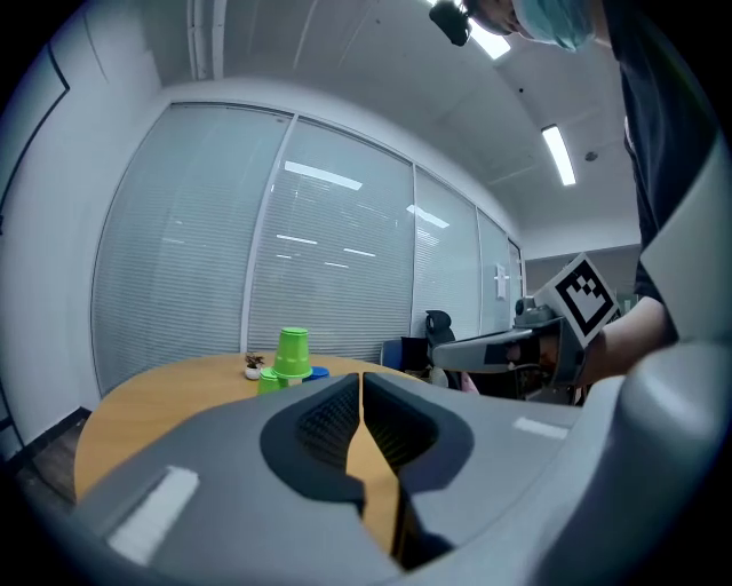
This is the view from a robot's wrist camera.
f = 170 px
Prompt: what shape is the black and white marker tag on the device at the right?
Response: square, tilted on its corner

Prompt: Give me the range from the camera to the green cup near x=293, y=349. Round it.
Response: 27 centimetres.

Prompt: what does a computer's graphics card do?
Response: it handles the calculations needed to draw images and video on the screen.

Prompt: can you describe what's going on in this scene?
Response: it's a wide fisheye view from a gripper in an office-like room with a wooden table and frosted or blind-covered glass panels behind it. a few green and blue items and a little potted plant sit on the table. a person in a dark top and face mask stands at the right, with another gripper-like device by their hand.

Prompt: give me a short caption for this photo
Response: gripper's view of a tabletop in an office

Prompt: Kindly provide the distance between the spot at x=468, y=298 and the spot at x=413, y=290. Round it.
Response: 82 centimetres.

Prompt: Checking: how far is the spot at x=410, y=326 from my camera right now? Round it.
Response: 127 centimetres.

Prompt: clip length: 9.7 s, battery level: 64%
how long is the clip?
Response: 9.7 s

